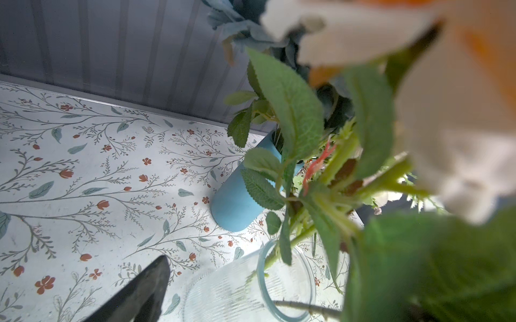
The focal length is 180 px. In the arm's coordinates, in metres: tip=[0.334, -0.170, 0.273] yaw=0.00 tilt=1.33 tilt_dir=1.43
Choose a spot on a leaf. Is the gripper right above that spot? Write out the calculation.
Leaf: at (47, 186)
Where the gripper would land: below the picture
Gap right in the picture ≈ -0.215 m
Gap up in the picture ≈ 0.146 m
Picture right, in the arm's axes = (cos(yaw), sin(yaw)) = (cos(0.00), sin(0.00)) = (1.000, 0.000)
Picture up, in the arm's axes = (-sin(yaw), cos(yaw)) = (0.000, 1.000)
Move = gap right · picture right + gap up · picture up = -0.215 · (1.000, 0.000) + 0.146 · (0.000, 1.000) = (-0.215, 0.146) m
New position = tip + move = (0.334, -0.170) + (-0.215, 0.146) = (0.119, -0.024) m
Length of the move = √((-0.215)² + 0.146²) = 0.260 m
Lined up (within 0.02 m)? 0.260 ≥ 0.02, so no
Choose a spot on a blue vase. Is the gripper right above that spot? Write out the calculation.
Blue vase: at (235, 209)
Where the gripper would land: below the picture
Gap right in the picture ≈ 0.061 m
Gap up in the picture ≈ 0.156 m
Picture right, in the arm's axes = (cos(yaw), sin(yaw)) = (cos(0.00), sin(0.00)) = (1.000, 0.000)
Picture up, in the arm's axes = (-sin(yaw), cos(yaw)) = (0.000, 1.000)
Move = gap right · picture right + gap up · picture up = 0.061 · (1.000, 0.000) + 0.156 · (0.000, 1.000) = (0.061, 0.156) m
New position = tip + move = (0.334, -0.170) + (0.061, 0.156) = (0.395, -0.014) m
Length of the move = √(0.061² + 0.156²) = 0.168 m
Lined up (within 0.02 m)? 0.168 ≥ 0.02, so no
